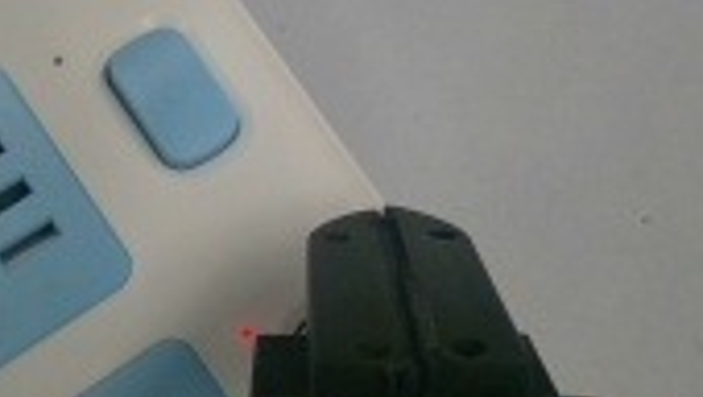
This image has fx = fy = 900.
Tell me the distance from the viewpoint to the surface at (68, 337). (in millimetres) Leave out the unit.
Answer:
106
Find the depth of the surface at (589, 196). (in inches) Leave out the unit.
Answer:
6.1
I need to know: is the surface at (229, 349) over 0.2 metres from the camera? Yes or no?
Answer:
No
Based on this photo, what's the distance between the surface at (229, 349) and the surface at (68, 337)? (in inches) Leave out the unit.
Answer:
0.8
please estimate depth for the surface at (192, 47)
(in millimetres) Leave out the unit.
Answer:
118
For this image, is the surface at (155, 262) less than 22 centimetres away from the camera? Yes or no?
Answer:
Yes
